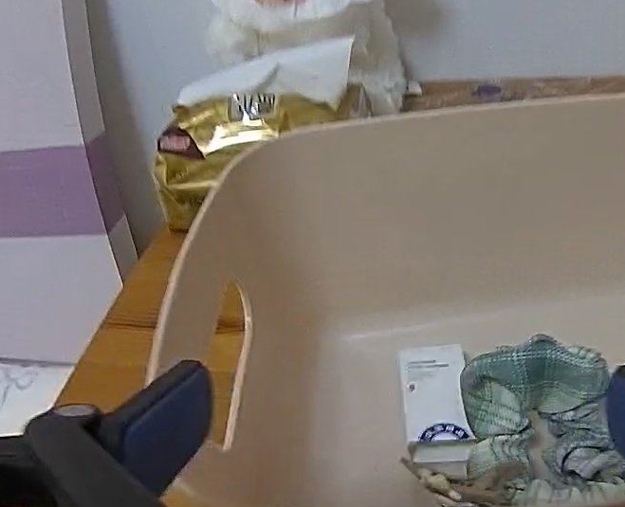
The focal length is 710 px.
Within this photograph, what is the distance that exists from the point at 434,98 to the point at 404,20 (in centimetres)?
7.5

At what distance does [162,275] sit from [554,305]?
9.45 inches

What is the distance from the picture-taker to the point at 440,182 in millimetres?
310

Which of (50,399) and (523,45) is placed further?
(50,399)

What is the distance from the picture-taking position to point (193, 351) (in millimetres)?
223

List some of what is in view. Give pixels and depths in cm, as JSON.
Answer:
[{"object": "cloth", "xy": [530, 391], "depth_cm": 25.0}]

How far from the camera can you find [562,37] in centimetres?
57.0

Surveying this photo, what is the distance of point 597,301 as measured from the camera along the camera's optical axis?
33.6 cm

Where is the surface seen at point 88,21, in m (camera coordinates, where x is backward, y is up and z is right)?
(-0.653, 0.224, -0.227)

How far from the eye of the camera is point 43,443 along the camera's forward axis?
9.1 centimetres

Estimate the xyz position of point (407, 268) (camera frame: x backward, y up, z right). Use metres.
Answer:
(-0.335, -0.007, 0.045)

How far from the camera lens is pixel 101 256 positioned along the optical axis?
26.43 inches

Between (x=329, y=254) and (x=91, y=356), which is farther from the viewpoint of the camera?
(x=91, y=356)

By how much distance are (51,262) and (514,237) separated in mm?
515

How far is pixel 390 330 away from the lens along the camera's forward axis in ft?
1.157

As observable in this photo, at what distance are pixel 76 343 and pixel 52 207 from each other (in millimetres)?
161

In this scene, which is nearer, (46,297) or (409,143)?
(409,143)

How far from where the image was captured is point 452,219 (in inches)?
12.59
